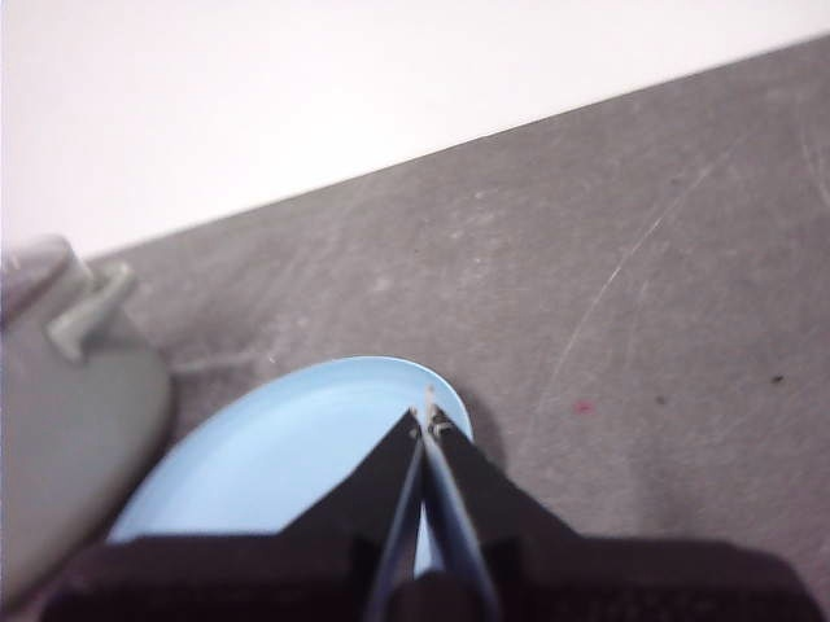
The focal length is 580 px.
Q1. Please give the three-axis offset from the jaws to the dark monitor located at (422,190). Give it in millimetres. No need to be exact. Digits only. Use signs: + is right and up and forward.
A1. Not in this picture.

